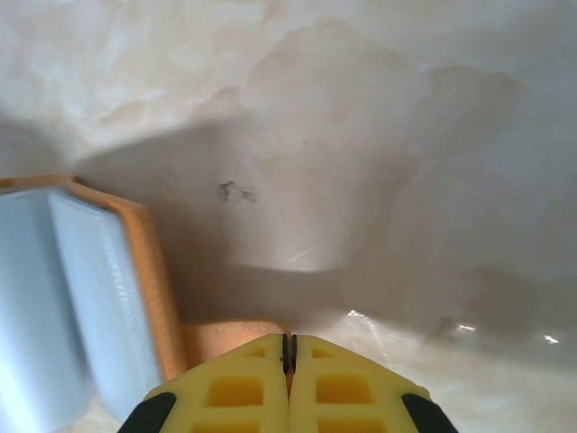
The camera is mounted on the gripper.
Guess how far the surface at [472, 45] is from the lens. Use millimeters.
78 mm
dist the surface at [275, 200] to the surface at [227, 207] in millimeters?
18 mm
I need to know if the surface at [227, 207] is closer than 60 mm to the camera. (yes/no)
no
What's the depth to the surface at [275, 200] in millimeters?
107 mm
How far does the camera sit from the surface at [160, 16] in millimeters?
106 mm
